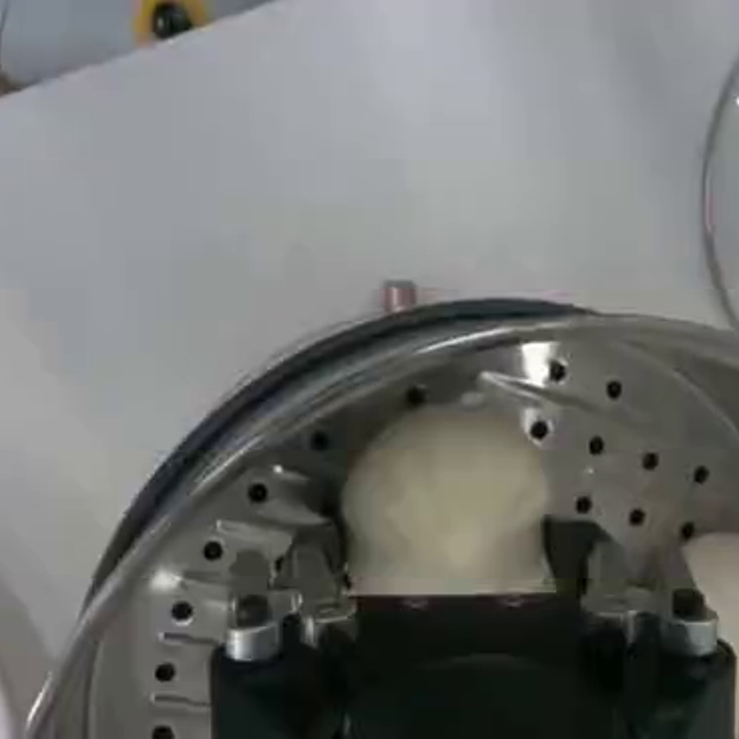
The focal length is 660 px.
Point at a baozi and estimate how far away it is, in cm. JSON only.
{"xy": [450, 493], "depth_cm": 18.7}
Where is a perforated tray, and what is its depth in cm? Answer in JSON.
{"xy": [653, 430], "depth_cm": 25.5}
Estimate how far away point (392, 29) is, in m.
0.356
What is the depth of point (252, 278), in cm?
35.4
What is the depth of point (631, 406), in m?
0.251
